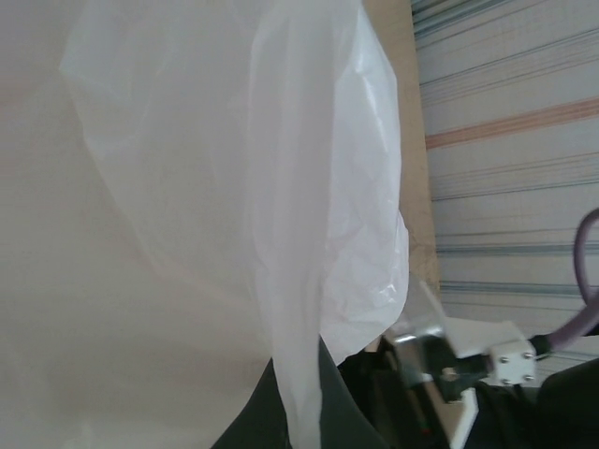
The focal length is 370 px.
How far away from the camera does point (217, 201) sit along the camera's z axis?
0.286 m

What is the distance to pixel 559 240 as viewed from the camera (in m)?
0.616

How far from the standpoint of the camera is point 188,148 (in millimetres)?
277

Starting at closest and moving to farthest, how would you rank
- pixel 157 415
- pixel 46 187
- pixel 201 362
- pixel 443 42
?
pixel 46 187
pixel 157 415
pixel 201 362
pixel 443 42

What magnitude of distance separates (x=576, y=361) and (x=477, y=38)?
0.594 meters

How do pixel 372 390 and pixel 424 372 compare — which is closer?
pixel 424 372

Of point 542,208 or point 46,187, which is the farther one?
point 542,208

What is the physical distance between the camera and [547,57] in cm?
60.2

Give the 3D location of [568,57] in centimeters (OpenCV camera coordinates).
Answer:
(44.2, -26.7, 58.5)

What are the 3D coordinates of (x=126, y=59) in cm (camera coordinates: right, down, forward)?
(-11.9, -11.5, 25.6)

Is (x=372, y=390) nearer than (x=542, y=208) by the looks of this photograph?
Yes

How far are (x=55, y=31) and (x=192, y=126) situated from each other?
9.9 centimetres

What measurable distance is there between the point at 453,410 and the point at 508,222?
58.9 centimetres

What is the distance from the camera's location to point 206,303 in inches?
11.20

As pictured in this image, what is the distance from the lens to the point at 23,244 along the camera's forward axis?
0.654 feet

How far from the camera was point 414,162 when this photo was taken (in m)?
0.631

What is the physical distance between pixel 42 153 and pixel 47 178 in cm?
1.4

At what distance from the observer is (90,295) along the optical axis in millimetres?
228

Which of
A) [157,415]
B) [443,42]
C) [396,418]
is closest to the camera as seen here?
[396,418]

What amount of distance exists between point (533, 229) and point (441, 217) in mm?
161

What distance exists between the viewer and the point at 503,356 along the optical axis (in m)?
0.144

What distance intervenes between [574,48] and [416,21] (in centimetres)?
28.3

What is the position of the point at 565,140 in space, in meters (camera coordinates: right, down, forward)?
(0.448, -0.135, 0.598)
